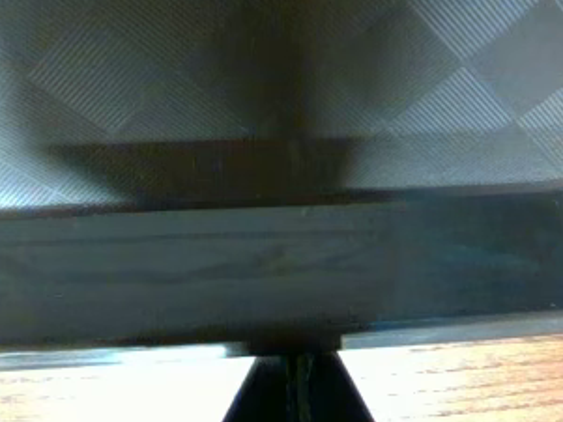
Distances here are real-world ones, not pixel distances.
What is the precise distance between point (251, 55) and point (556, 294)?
56mm

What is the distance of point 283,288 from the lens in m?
0.089

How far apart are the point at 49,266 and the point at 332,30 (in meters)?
0.052

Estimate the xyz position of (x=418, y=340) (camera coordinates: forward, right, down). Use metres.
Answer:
(0.091, 0.020, 0.019)

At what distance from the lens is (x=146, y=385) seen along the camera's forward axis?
4.61 inches

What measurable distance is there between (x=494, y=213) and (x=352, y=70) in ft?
0.111

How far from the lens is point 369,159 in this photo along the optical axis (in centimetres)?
8.7

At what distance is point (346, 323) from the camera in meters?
0.088

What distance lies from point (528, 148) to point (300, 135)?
0.111 ft

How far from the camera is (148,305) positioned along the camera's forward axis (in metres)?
0.088

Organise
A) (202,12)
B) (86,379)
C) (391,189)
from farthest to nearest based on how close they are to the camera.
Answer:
(86,379) → (391,189) → (202,12)

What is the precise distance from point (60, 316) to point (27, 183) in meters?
0.019

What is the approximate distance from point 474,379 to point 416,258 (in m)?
0.047

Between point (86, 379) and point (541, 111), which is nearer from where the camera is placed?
point (541, 111)

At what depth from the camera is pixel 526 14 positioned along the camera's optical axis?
0.074 meters

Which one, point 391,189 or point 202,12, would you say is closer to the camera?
point 202,12

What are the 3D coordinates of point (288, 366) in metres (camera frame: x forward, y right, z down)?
(0.087, 0.001, 0.022)

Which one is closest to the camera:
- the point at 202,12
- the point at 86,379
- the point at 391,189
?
the point at 202,12

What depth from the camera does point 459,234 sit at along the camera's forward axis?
0.302ft

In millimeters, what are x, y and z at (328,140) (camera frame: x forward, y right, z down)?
(85, 7, -10)

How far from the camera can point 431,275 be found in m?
0.090

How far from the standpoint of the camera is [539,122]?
0.279 ft
